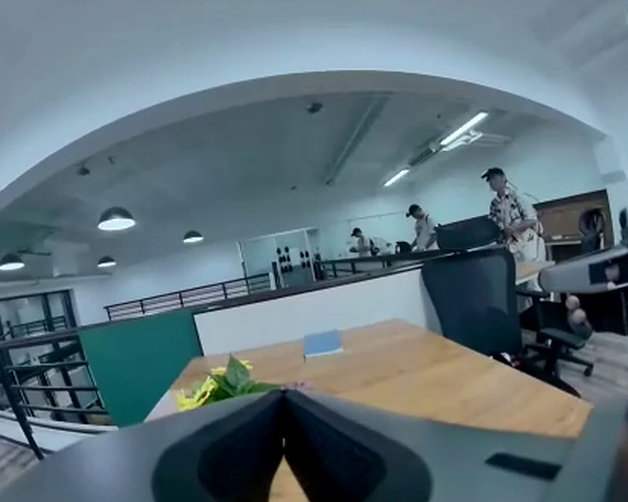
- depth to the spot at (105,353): 79cm
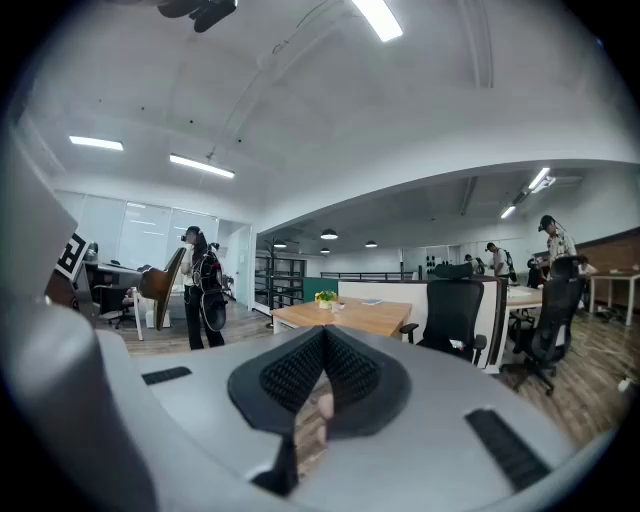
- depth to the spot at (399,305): 135cm
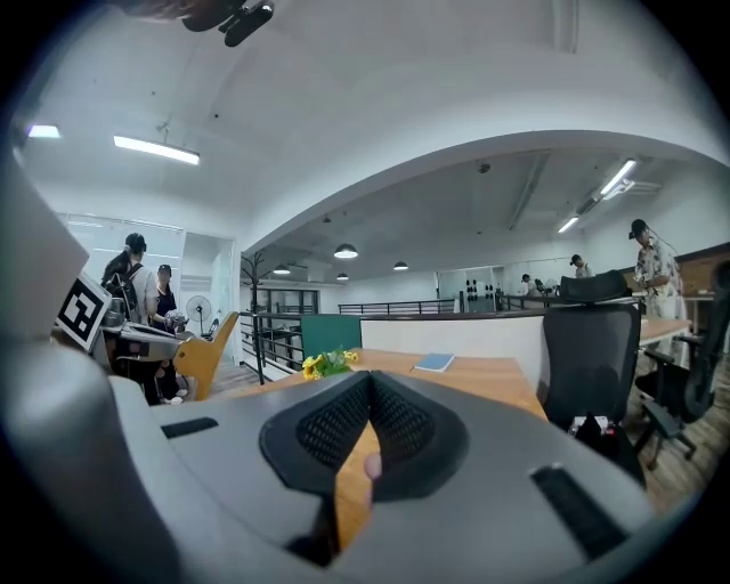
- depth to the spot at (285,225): 206cm
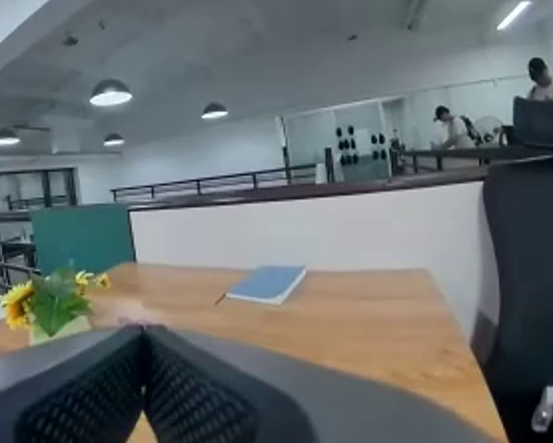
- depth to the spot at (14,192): 351cm
